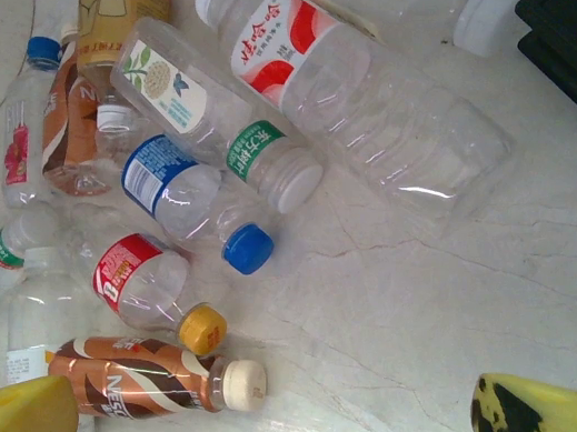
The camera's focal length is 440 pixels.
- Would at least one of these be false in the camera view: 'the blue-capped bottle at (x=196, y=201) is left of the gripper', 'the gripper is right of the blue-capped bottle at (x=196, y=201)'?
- No.
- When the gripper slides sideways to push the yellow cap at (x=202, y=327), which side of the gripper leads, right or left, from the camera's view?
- Left.
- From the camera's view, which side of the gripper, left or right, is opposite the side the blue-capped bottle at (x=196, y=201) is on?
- Right.
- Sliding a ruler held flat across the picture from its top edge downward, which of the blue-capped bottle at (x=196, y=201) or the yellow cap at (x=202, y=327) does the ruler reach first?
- The blue-capped bottle.
